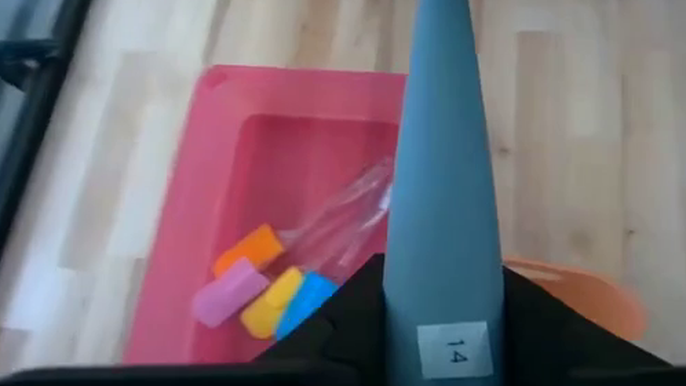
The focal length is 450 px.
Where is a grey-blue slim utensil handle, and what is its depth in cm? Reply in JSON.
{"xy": [444, 280], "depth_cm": 7.9}
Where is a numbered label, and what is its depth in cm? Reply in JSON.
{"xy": [452, 343], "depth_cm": 7.4}
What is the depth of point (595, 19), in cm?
41.6
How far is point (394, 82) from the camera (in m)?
0.35
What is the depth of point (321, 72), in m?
0.35
